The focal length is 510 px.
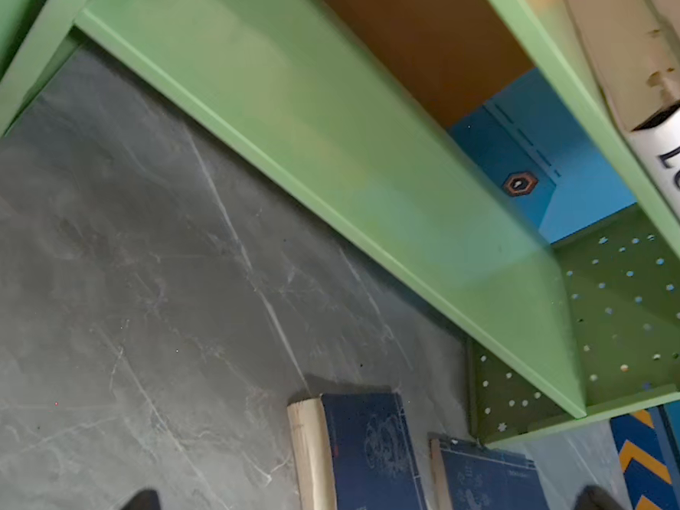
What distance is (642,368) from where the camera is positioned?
456mm

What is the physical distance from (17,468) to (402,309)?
1.180 feet

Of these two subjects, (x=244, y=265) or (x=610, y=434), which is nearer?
(x=244, y=265)

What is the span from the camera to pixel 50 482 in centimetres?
27.6

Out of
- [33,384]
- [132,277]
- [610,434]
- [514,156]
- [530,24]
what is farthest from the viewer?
[610,434]

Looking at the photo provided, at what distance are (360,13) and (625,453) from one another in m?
0.807

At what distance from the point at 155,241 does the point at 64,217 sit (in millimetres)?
59

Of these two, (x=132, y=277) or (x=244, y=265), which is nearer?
(x=132, y=277)

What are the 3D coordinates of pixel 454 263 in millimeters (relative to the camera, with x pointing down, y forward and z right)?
(5, 401, 91)

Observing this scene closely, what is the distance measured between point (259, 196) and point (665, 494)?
78.8 cm

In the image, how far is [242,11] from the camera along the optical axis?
1.078 ft

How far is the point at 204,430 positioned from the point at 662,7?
0.359 m

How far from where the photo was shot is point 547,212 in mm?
694

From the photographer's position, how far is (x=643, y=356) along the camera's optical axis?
46.0cm

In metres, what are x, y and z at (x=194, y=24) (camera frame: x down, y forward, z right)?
(-0.123, 0.291, -0.082)

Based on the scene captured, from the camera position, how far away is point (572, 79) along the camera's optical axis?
0.230 metres

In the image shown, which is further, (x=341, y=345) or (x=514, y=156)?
(x=514, y=156)

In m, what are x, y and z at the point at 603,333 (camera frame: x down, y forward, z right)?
(0.072, 0.501, 0.263)

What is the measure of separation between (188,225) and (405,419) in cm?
24.7

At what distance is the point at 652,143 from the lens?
24.2cm

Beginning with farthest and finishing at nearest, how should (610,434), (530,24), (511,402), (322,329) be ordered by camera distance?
(610,434) → (511,402) → (322,329) → (530,24)

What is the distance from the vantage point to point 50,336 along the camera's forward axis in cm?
30.2

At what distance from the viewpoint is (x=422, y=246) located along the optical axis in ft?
1.229
